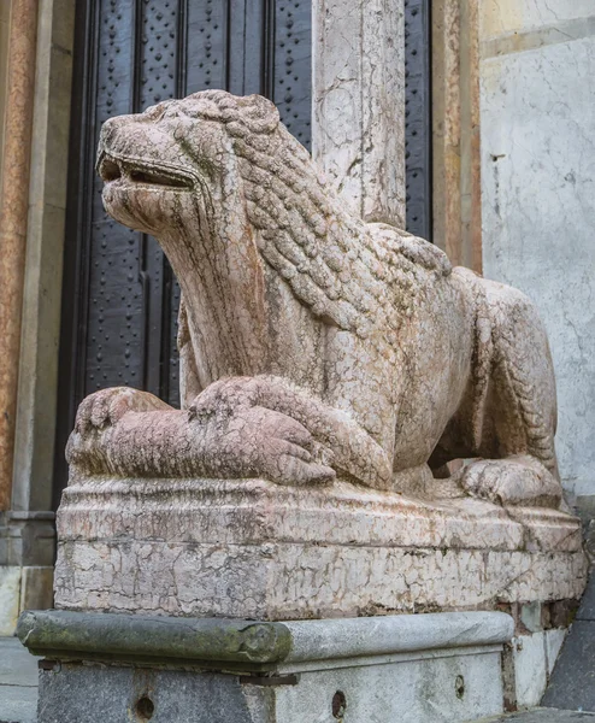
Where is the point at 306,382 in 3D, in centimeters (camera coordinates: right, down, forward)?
(2, 6, 293)

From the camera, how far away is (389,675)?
9.07 ft

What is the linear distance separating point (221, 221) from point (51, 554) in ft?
12.3

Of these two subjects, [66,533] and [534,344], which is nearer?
[66,533]

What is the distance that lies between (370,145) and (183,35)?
2881 mm

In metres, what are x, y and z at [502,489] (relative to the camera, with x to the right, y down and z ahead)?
(0.65, 0.40, 3.44)

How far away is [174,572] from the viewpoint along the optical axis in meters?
2.61

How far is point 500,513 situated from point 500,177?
178cm

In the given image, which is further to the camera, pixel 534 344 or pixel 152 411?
pixel 534 344

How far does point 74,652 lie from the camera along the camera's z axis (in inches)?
105

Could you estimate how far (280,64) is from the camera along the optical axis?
19.1 ft

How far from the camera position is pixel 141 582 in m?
2.66

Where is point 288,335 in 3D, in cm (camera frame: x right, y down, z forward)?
(-2, -7, 292)

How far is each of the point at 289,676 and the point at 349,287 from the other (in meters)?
1.07

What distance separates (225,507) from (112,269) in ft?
13.1

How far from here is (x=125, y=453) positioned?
2.76 m

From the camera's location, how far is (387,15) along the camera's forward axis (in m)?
3.78

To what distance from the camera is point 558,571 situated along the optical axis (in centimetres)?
364

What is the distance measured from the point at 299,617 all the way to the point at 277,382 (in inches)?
25.0

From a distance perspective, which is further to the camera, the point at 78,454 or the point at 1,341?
the point at 1,341

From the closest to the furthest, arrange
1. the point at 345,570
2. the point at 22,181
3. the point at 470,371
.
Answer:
the point at 345,570 < the point at 470,371 < the point at 22,181

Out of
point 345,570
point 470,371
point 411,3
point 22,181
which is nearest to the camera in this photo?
point 345,570

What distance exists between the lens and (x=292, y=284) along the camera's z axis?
291cm
